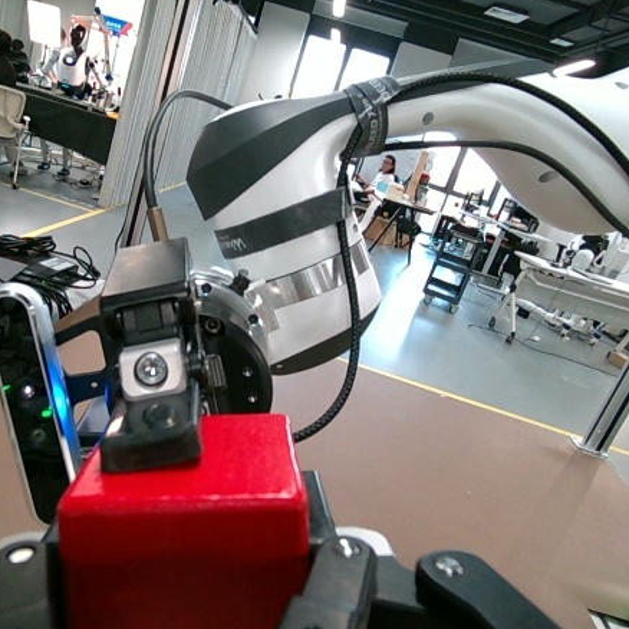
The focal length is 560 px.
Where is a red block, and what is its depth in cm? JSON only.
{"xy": [197, 546], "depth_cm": 11.1}
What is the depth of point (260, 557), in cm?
11.2
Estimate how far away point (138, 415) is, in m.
0.132
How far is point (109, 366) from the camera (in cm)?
15.8
